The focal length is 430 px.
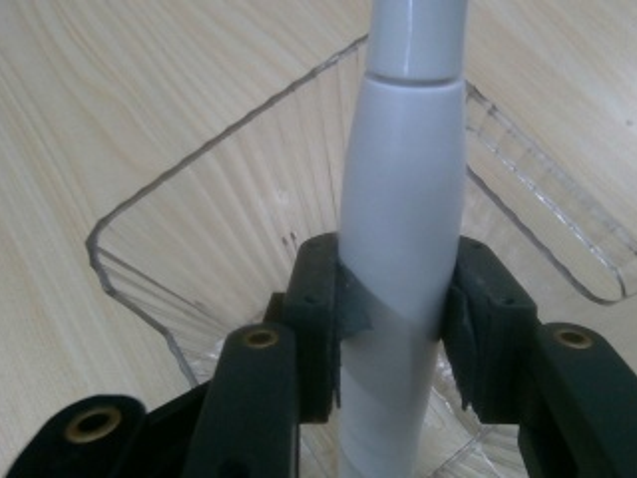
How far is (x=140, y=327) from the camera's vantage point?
7.90 inches

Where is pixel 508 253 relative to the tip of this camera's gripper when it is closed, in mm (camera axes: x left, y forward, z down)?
(-75, 92, 1)

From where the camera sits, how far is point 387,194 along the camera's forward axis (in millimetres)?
77

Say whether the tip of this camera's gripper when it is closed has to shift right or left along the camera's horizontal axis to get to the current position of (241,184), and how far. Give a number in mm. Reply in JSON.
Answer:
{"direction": "left", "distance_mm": 56}

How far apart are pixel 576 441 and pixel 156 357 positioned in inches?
7.03

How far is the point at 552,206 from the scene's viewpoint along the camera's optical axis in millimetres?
212

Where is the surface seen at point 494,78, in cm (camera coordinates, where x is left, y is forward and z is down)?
(-10.3, 24.4, -9.3)

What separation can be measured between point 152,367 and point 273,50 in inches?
7.32

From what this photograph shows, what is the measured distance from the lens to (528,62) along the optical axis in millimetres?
247

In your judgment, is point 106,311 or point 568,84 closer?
point 106,311

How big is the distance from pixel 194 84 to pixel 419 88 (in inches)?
8.28

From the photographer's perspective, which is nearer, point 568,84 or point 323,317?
point 323,317

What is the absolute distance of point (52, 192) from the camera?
23.0 centimetres

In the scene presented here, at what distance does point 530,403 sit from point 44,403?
199mm

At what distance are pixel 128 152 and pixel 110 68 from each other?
61 mm

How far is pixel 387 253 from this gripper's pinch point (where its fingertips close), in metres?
0.03

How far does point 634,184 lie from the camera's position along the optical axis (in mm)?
214

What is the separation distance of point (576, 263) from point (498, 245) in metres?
0.04

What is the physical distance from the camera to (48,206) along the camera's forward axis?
22.7cm

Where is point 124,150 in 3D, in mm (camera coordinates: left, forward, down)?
(103, 238, -47)

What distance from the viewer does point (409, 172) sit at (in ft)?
0.25

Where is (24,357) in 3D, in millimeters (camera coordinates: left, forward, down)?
(129, 199, 52)

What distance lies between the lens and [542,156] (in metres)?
0.22

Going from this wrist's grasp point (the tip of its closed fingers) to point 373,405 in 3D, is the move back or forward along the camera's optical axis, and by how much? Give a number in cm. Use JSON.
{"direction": "back", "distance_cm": 1.9}

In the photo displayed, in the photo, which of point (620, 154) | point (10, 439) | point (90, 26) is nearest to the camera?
point (10, 439)

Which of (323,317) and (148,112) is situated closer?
(323,317)

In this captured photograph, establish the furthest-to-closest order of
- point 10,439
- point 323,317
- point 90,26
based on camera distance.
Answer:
point 90,26 > point 10,439 > point 323,317
